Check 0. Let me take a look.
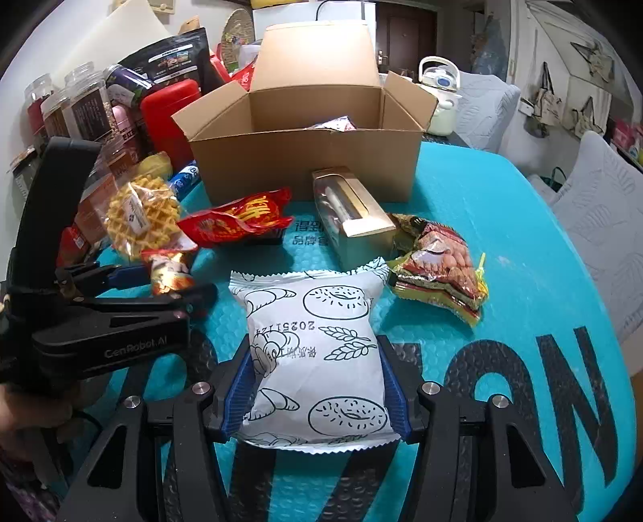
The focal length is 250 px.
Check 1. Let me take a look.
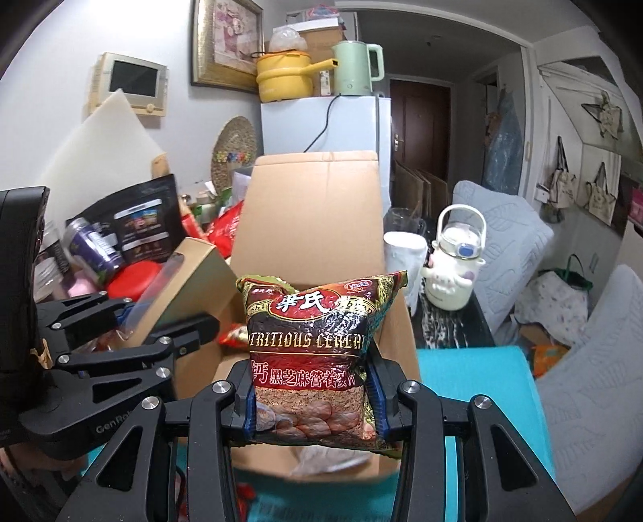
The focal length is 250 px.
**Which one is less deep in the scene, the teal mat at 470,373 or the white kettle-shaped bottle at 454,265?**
teal mat

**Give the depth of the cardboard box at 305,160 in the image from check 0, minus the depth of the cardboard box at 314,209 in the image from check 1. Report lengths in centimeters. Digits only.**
-15.7

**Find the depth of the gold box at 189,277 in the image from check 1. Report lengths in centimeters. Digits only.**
13.4

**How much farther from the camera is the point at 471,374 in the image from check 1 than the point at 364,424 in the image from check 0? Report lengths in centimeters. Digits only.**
20.8

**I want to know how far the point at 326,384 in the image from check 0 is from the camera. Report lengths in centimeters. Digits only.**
7.8

